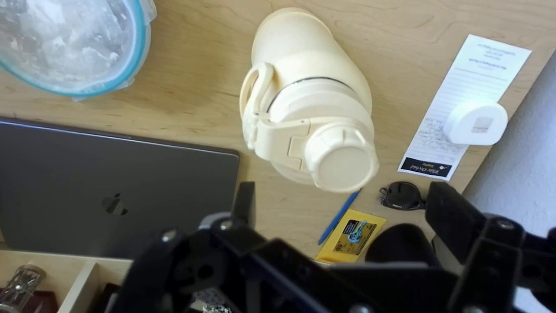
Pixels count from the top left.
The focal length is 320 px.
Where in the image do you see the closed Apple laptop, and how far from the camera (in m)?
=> (108, 182), 0.471 meters
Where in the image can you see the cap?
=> (345, 168)
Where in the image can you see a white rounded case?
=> (471, 126)
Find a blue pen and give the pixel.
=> (339, 218)
